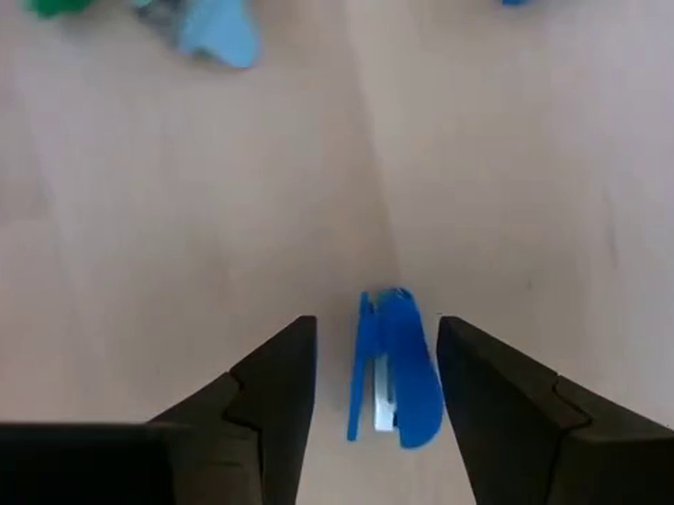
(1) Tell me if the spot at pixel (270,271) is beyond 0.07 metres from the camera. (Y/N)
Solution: Y
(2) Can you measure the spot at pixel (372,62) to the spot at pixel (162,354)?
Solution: 0.101 metres
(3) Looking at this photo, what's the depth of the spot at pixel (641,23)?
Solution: 0.118 metres
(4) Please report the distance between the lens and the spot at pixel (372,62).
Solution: 0.121 metres
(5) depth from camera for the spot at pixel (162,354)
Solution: 0.130 metres
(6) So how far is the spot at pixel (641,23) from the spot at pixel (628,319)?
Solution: 0.078 metres
